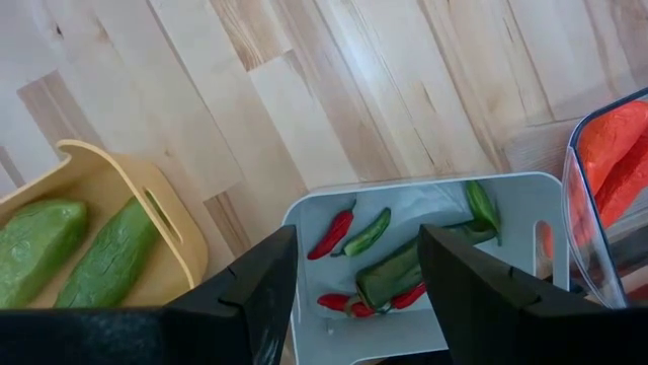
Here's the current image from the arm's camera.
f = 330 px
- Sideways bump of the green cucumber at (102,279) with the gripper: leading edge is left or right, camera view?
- left
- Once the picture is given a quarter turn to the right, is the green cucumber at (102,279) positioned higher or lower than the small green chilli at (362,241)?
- higher
